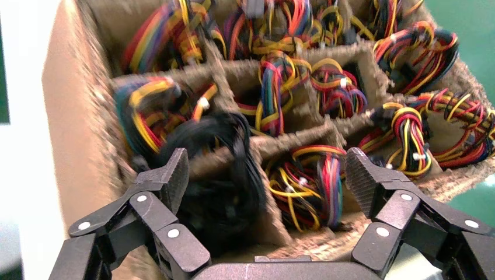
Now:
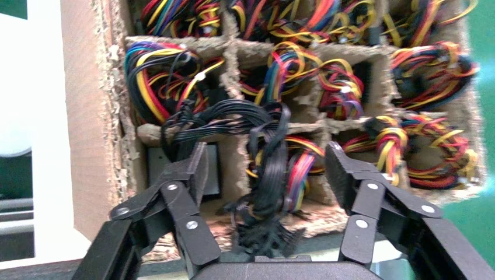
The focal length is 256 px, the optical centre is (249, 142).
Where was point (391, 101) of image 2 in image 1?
[389, 91]
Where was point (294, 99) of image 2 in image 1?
[294, 110]
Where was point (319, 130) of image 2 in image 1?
[329, 131]
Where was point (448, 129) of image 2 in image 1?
[456, 97]
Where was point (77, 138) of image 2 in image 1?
[71, 203]
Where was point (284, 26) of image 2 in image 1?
[265, 39]
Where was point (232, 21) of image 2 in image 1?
[212, 45]
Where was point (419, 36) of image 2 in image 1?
[390, 28]
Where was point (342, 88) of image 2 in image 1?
[340, 81]
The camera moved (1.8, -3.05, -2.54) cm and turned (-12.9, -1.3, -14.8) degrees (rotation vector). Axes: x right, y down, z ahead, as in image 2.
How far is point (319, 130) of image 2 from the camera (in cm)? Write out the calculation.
Same point in image 1: (329, 131)
Lens distortion: small
Without the rotation = (329, 131) rotated by (12.9, 1.3, 14.8) degrees = (345, 95)
Disparity in y = 95 - 130 = -35 px
Pixels from centre = 95 - 142 = -47 px
Depth = (focal length · move down - pixels from centre · move ahead) / disparity = (256 · (-3.05) - (-47) · (-2.54)) / (-35) = (-780.8 - 119.38) / (-35) = -900.18 / (-35) = 25.7 cm
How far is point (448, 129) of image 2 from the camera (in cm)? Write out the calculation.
Same point in image 1: (456, 97)
Lens distortion: small
Without the rotation = (456, 97) rotated by (12.9, 1.3, 14.8) degrees = (488, 94)
Disparity in x = 488 - 448 = 40 px
Pixels from centre = 488 - 249 = 239 px
Depth = (focal length · move right - pixels from centre · move ahead) / disparity = (256 · 1.8 - 239 · (-2.54)) / 40 = (460.8 - (-607.06)) / 40 = 1067.86 / 40 = 26.7 cm
